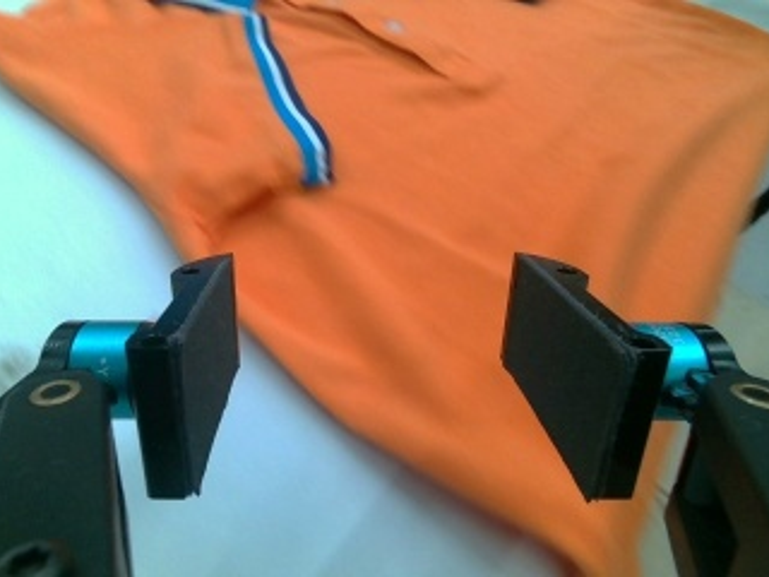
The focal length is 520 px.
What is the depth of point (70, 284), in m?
0.193
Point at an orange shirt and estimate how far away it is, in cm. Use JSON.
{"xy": [551, 126], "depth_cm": 28.7}
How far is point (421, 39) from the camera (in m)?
0.326
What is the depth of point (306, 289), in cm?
19.9
